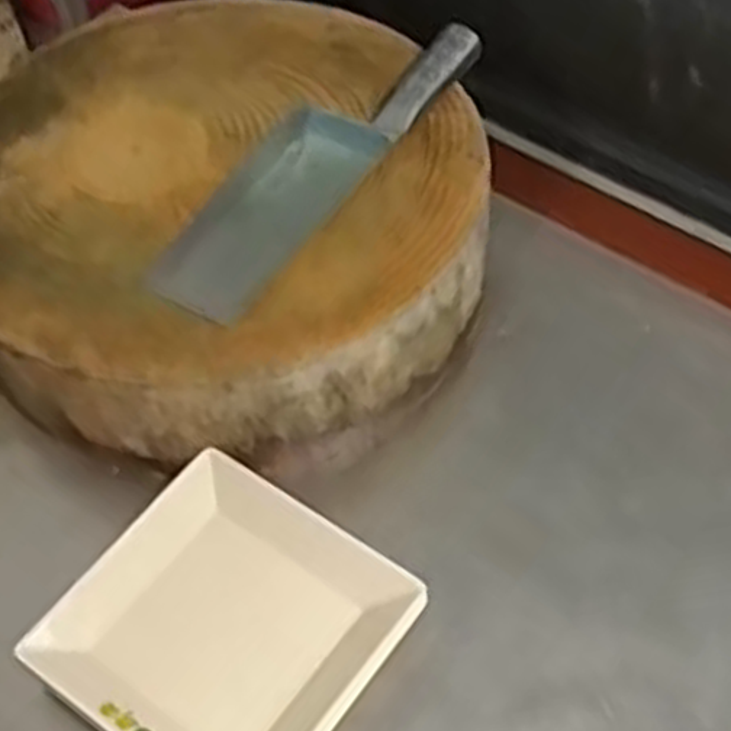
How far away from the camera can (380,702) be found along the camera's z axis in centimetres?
72.1

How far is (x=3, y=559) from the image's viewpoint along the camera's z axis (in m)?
0.773

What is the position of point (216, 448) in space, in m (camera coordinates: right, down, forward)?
(-0.104, 0.058, 0.772)

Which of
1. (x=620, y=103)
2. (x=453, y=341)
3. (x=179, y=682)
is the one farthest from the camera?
(x=620, y=103)

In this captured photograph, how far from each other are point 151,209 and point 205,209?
0.040 meters

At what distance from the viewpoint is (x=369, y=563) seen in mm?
727

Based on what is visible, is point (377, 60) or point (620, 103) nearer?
point (377, 60)

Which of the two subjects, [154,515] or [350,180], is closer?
[154,515]

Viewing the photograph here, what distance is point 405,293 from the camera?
74.1cm

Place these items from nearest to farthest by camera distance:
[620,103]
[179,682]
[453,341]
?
[179,682] < [453,341] < [620,103]

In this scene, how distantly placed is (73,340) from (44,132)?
0.237 meters

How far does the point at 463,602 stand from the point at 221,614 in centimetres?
16.2

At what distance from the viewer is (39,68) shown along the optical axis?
931 millimetres

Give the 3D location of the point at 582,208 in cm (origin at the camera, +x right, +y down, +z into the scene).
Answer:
(42.4, -30.7, 218.8)

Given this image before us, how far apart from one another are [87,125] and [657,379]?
1.604 feet

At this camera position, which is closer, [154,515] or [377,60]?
[154,515]

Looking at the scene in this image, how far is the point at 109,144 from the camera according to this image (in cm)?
87.8

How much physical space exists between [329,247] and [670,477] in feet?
0.949

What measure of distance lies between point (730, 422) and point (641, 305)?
12.5cm

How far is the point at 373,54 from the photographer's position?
91.6 centimetres

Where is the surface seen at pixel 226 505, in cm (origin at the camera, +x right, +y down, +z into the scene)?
(-9.5, 9.6, 75.8)

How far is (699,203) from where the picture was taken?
2116 millimetres

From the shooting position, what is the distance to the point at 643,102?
201.4 centimetres
